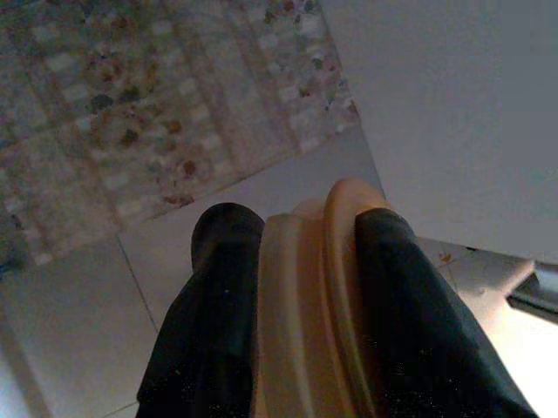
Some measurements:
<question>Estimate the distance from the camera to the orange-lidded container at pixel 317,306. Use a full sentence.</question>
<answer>The estimated depth of the orange-lidded container at pixel 317,306 from the camera is 0.066 m.</answer>
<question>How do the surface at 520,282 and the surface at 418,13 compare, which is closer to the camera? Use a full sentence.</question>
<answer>Of the surface at 418,13 and the surface at 520,282, the one nearer the lens is the surface at 418,13.</answer>
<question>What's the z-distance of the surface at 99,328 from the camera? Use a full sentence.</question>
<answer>The z-distance from the camera to the surface at 99,328 is 0.629 m.</answer>
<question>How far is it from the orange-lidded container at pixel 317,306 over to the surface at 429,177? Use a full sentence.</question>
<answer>The orange-lidded container at pixel 317,306 and the surface at 429,177 are 0.531 m apart.</answer>
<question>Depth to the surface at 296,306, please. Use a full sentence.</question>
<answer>The surface at 296,306 appears at a camera distance of 0.066 m.</answer>
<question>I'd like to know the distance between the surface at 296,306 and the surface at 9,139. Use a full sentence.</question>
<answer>The surface at 296,306 and the surface at 9,139 are 0.703 m apart.</answer>
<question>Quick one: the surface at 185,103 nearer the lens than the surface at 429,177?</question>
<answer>No.</answer>
